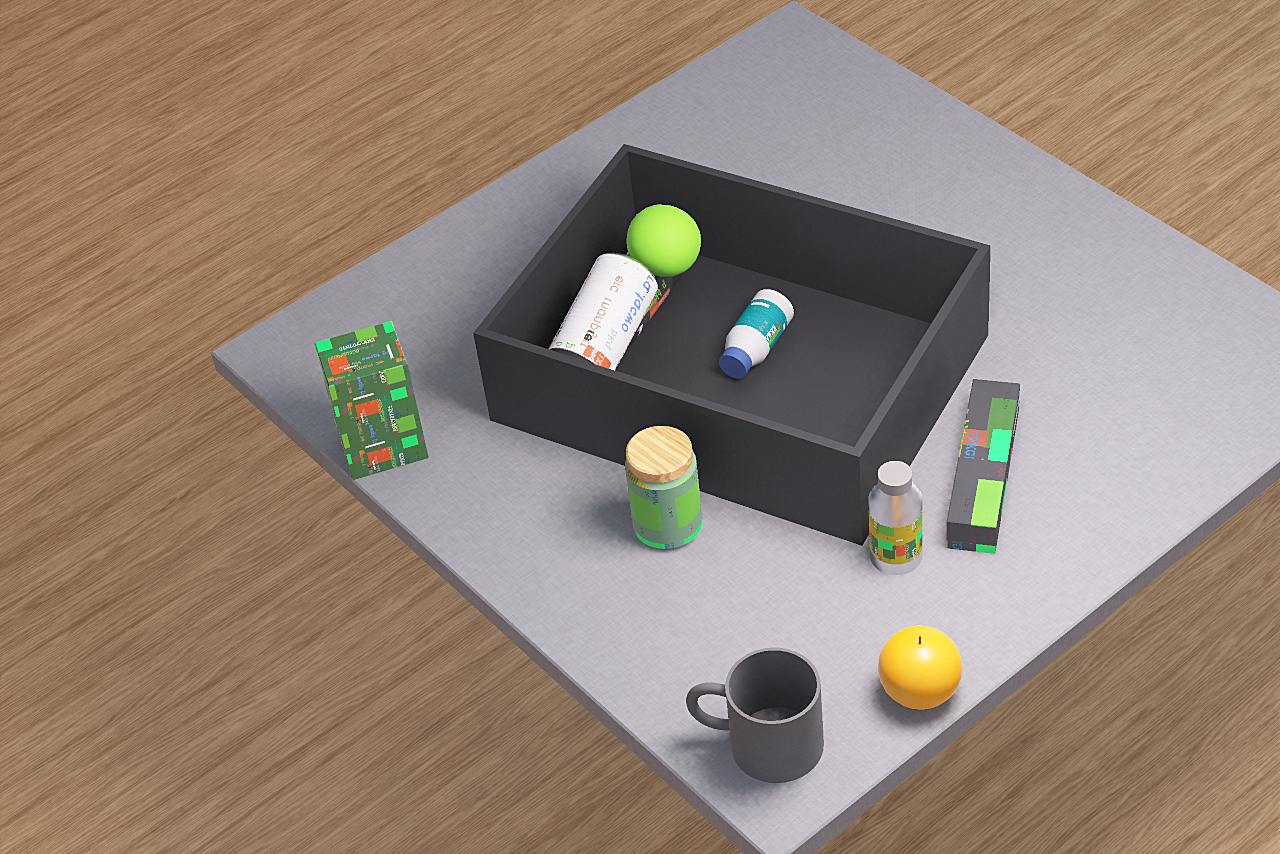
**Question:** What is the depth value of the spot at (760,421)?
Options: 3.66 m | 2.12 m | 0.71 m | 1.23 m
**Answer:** 2.12 m

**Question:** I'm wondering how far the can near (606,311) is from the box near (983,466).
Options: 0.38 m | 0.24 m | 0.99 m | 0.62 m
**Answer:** 0.38 m

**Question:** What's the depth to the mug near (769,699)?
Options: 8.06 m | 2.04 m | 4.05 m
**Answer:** 2.04 m

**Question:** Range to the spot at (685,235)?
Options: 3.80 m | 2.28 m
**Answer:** 2.28 m

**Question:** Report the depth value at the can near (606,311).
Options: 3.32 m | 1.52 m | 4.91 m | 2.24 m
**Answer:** 2.24 m

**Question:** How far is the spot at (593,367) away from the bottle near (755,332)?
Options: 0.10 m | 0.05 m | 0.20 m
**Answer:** 0.20 m

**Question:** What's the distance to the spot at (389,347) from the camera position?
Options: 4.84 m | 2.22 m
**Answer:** 2.22 m

